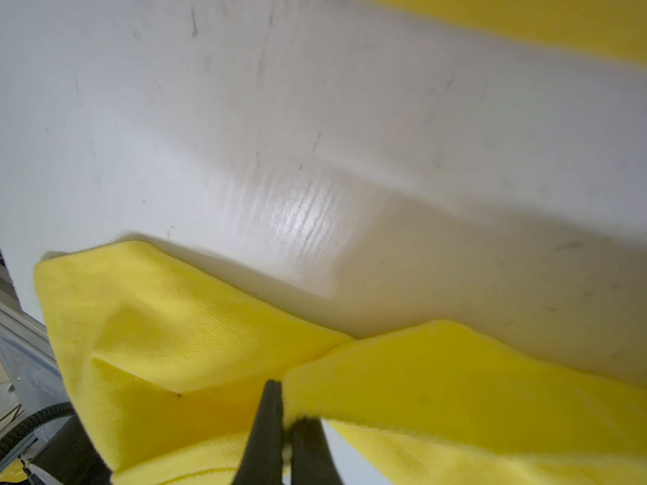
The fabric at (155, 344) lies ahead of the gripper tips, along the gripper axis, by 5 centimetres.
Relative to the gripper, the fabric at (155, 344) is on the left.
